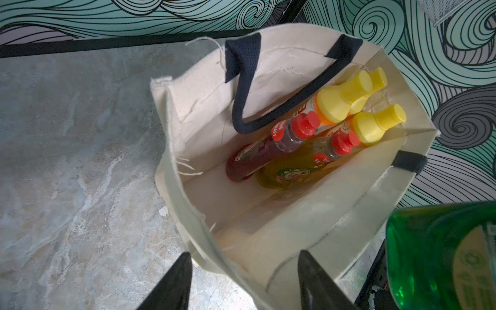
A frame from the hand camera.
**Question:** Would the green bottle at 440,239 be close enough for the gripper fingertips to reach if they can move at most 27 cm in a straight line?
**Answer:** Yes

**Question:** To open up space between the gripper and the red bottle at 295,129, which way should the gripper move sideways?
**Answer:** Left

**Question:** Would moving the gripper ahead by 8.3 cm leave its fingertips short of the red bottle at 295,129?
**Answer:** Yes

**Question:** In the displayed image, does the green bottle at 440,239 lie down or up relative to the red bottle at 295,129?
**Answer:** Down

